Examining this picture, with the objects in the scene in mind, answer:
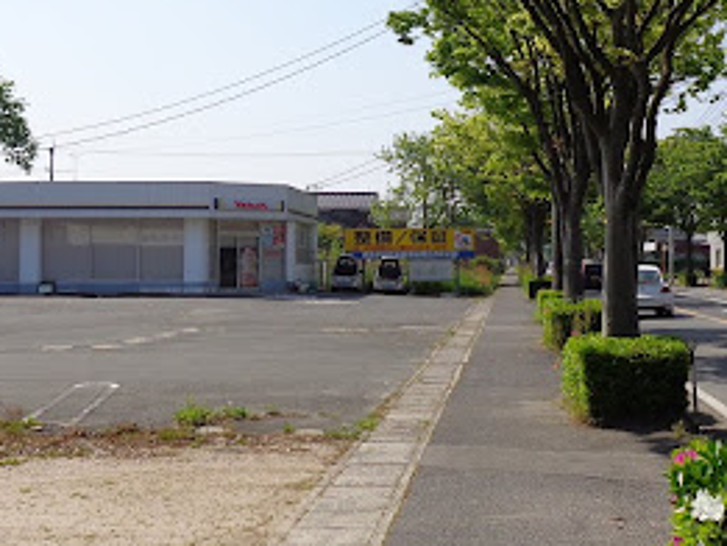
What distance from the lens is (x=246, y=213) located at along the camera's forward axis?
5839cm

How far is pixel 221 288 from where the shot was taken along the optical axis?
59.8 metres

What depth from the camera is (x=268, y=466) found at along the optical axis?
36.3 ft

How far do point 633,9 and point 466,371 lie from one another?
269 inches

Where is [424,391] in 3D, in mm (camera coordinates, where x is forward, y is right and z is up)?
(17038, 881, -1651)

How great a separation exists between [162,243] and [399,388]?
4320 centimetres

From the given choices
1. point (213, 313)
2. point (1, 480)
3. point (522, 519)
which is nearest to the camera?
point (522, 519)

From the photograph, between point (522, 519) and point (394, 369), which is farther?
point (394, 369)

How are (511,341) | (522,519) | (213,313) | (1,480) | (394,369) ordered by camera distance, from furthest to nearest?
(213,313) > (511,341) > (394,369) > (1,480) > (522,519)

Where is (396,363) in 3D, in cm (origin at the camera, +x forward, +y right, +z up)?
(2174, 63, -161)

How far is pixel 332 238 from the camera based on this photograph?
245 feet

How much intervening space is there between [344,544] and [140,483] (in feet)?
9.81

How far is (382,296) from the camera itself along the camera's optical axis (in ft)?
192

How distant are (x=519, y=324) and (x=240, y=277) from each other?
28.7 metres

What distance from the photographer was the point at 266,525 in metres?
8.53

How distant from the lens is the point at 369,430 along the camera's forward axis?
1319cm

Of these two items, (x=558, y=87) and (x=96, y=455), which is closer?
(x=96, y=455)

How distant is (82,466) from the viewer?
11189 mm

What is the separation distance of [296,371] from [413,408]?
5029 mm

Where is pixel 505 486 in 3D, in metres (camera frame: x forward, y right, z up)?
(9.47, 1.12, -1.66)

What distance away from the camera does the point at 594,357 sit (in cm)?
1256

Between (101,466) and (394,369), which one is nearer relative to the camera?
(101,466)

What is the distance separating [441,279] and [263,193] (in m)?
11.6
